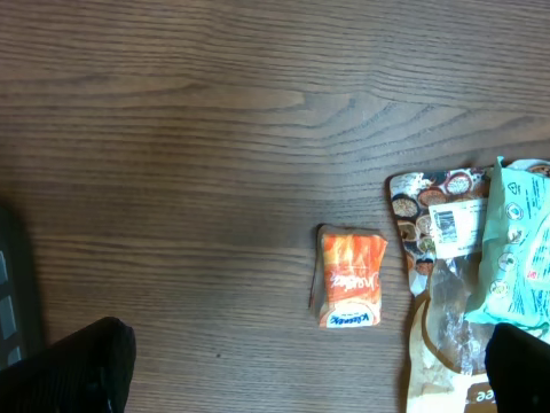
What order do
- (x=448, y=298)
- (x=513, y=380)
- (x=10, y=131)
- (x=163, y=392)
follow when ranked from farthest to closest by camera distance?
(x=163, y=392) > (x=10, y=131) > (x=448, y=298) > (x=513, y=380)

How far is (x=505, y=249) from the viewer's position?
9.42 inches

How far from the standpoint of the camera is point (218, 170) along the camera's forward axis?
11.58 inches

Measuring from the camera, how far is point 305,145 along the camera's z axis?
0.290 metres

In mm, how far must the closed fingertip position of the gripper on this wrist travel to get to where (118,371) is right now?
48

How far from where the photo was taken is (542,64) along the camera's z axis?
0.276 metres

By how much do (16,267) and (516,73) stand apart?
0.401 m

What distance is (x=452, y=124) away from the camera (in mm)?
284

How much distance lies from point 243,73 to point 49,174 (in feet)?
0.547

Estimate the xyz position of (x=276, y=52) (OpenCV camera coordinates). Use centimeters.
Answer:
(0.2, -11.6, 28.1)

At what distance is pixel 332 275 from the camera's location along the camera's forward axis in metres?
0.271

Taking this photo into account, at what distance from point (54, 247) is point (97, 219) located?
0.041m

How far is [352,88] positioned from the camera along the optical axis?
0.927 feet

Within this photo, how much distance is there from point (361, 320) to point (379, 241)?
2.47 inches

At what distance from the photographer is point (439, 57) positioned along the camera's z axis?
0.910 ft

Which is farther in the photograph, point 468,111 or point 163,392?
point 163,392

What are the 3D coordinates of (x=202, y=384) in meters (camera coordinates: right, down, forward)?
(-0.061, 0.151, 0.319)

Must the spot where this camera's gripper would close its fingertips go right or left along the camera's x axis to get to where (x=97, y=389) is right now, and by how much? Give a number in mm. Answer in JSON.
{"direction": "left", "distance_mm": 47}

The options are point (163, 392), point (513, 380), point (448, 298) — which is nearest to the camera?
point (513, 380)

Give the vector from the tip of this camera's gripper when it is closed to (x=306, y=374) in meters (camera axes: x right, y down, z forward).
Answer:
(0.020, 0.110, 0.221)

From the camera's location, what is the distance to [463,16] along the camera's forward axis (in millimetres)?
273

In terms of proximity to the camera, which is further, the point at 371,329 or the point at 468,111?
the point at 371,329

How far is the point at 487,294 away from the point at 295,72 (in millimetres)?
209

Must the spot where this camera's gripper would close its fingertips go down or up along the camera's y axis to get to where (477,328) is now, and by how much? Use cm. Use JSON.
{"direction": "down", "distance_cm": 5.8}

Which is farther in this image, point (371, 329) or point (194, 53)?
point (371, 329)

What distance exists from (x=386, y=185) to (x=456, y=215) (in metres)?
0.058

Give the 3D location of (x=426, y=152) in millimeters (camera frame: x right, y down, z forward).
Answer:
(122, -44, 288)
